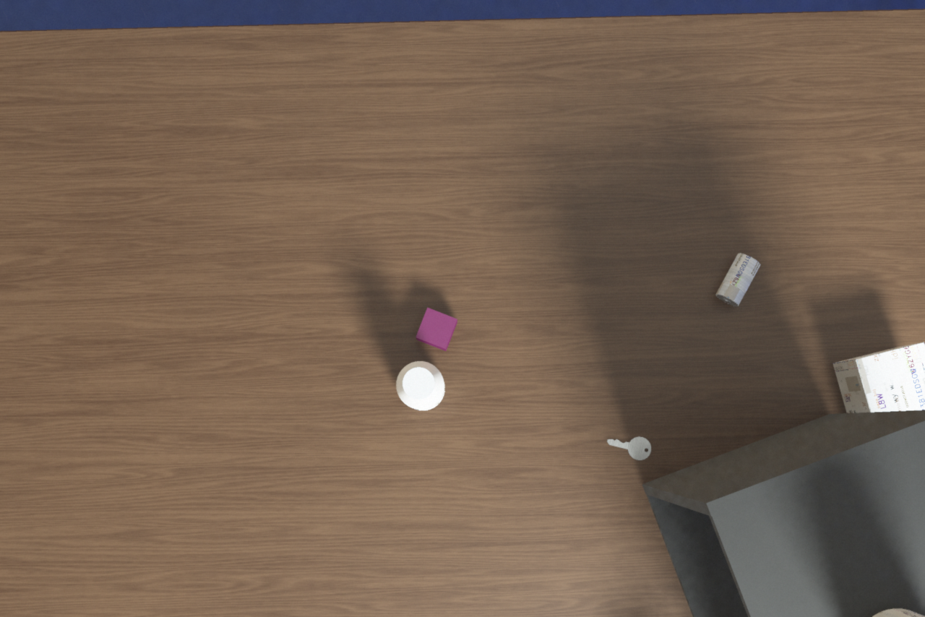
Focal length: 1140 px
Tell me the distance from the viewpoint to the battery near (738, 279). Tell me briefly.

About 1179 mm.

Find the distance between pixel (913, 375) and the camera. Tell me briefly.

About 1124 mm.

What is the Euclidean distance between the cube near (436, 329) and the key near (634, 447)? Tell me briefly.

That's roughly 240 mm.

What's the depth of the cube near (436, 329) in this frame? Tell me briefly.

Around 1165 mm.

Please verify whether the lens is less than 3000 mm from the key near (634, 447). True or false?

true

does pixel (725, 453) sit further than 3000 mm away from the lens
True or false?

false

